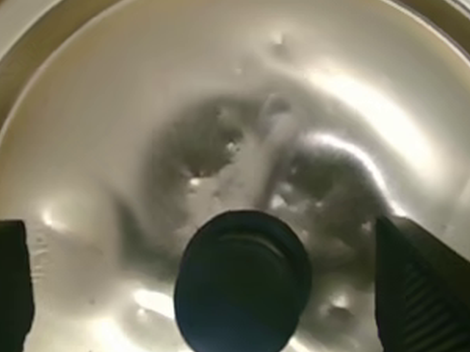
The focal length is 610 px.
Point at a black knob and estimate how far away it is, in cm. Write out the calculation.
Position in the image: (242, 290)
Endpoints: (180, 261), (300, 314)
Apparent span = √((300 − 180)² + (314 − 261)²) = 131 px
True span ≈ 2.4 cm
Depth = focal length × true span / apparent span = 610 × 2.4 / 131 = 11.2 cm
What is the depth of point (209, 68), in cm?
13.8
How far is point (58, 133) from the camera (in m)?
0.142
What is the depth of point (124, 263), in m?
0.136
